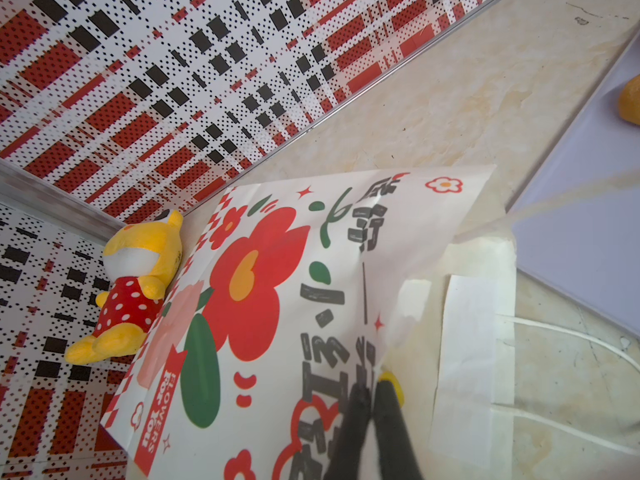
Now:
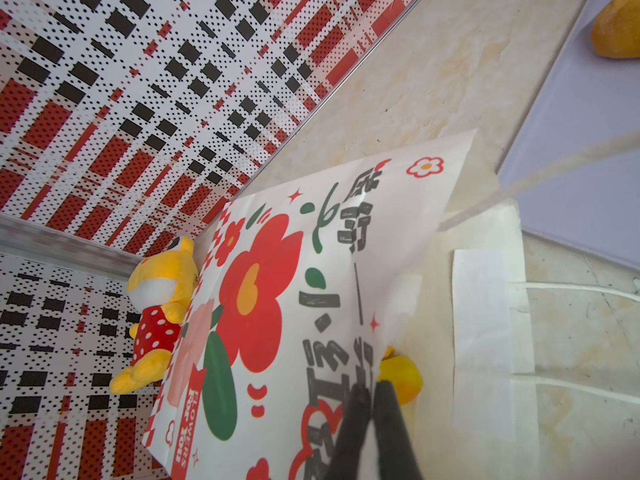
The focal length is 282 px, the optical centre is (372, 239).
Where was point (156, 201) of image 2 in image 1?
[150, 167]
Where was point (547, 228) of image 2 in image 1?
[547, 275]
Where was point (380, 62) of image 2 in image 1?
[403, 82]
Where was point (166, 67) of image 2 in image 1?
[191, 37]
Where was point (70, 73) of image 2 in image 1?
[89, 19]
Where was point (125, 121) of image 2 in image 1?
[136, 80]
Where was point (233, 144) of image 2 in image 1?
[241, 127]
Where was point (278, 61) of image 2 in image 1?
[304, 57]
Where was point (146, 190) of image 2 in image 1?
[141, 154]
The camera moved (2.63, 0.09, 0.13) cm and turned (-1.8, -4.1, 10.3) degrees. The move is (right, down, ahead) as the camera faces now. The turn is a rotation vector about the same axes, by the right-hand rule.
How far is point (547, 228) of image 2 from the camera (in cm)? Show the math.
Same point in image 1: (547, 275)
Lens distortion: small
Without the rotation = (547, 275) rotated by (1.8, 4.1, -10.3) degrees = (579, 232)
Disparity in x = 579 - 547 = 32 px
Pixels from centre = 579 - 372 = 207 px
Depth = (focal length × move right - pixels from centre × move ahead) / disparity = (282 × 2.63 - 207 × 0.13) / 32 = (741.66 - 26.91) / 32 = 714.75 / 32 = 22.3 cm
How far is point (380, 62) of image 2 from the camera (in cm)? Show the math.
Same point in image 1: (403, 82)
Lens distortion: small, but non-square pixels can throw off triangulation
Depth by eye ≈ 44.1 cm
